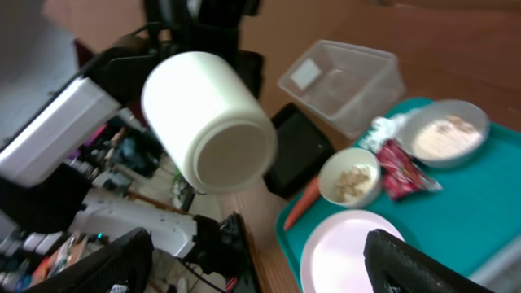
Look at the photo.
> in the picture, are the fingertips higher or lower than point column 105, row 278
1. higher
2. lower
1
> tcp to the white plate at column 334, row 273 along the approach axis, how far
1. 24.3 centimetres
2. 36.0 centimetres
1
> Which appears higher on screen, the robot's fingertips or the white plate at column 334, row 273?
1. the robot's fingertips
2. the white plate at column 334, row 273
1
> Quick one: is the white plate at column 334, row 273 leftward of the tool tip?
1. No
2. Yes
1
